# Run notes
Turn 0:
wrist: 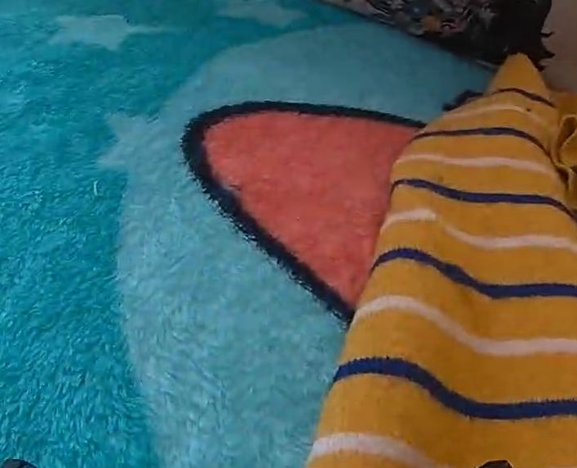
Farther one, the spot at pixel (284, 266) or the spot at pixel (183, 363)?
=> spot at pixel (284, 266)
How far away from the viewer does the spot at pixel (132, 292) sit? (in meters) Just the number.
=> 0.141
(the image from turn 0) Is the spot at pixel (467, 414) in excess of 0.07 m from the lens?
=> yes
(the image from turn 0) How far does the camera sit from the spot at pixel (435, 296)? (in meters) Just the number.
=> 0.141
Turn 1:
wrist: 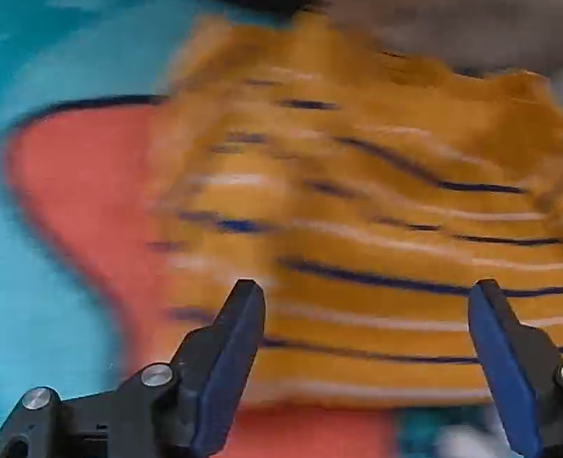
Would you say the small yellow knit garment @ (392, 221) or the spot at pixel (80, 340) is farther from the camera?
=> small yellow knit garment @ (392, 221)
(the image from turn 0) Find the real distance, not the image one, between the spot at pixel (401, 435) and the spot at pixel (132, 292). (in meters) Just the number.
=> 0.085
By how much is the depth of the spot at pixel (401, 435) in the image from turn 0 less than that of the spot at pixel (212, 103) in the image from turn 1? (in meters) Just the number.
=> 0.125
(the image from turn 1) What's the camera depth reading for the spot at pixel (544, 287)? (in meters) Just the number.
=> 0.243
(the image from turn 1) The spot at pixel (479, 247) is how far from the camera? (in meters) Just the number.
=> 0.246
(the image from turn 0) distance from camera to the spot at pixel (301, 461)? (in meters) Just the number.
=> 0.117
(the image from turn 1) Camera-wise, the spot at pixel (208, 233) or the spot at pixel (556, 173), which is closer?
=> spot at pixel (208, 233)
